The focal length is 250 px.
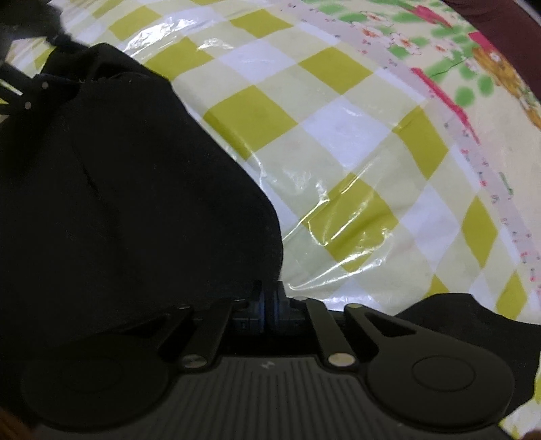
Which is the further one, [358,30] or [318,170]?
[358,30]

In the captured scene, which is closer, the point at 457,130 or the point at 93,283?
the point at 93,283

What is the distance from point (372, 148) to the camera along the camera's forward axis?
0.182m

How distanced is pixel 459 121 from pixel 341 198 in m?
0.202

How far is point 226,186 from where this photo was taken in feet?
0.545

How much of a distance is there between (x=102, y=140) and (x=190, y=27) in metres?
0.165

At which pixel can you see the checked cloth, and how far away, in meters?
[338,135], 0.183 meters

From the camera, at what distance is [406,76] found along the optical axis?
0.692 ft

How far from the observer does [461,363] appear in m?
0.044

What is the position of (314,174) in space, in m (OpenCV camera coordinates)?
(0.032, -0.038, 0.173)

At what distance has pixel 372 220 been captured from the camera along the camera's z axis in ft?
0.555

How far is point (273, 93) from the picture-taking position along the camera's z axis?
0.188 meters

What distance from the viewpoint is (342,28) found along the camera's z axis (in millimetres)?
223

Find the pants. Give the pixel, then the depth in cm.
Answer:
(118, 186), 15.6 cm

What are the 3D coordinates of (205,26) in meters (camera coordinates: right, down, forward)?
(-0.070, -0.223, 0.205)

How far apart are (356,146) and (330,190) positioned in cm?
4.7

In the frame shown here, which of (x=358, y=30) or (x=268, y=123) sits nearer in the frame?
(x=268, y=123)

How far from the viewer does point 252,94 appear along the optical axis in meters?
0.187

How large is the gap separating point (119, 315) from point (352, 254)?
0.160 metres
